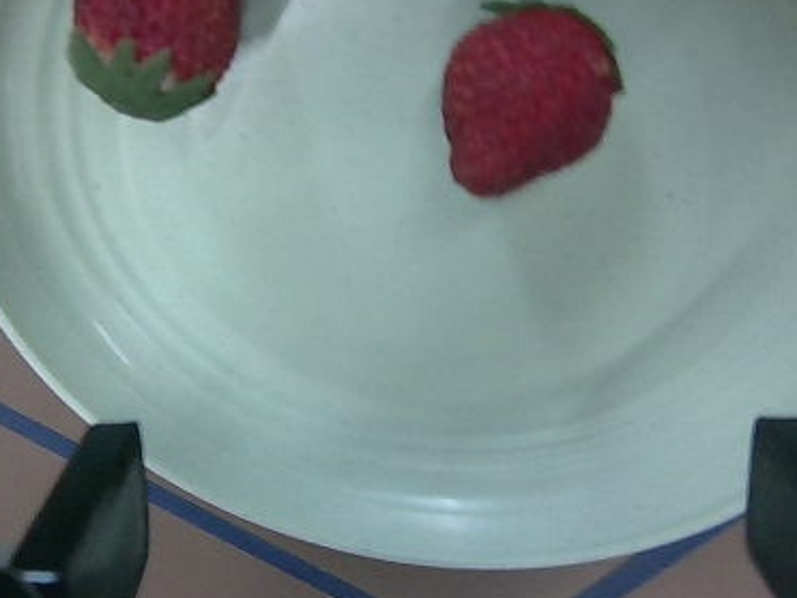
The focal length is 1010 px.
Considering only down and up in the image, which one backs the gripper off from the strawberry at (155,3)?
Down.
Horizontally, is the gripper to the left or right of the strawberry at (155,3) in the frame?
Right.
which direction does the strawberry at (155,3) need to be dragged to reach the plate at (385,364), right or left?
Right.
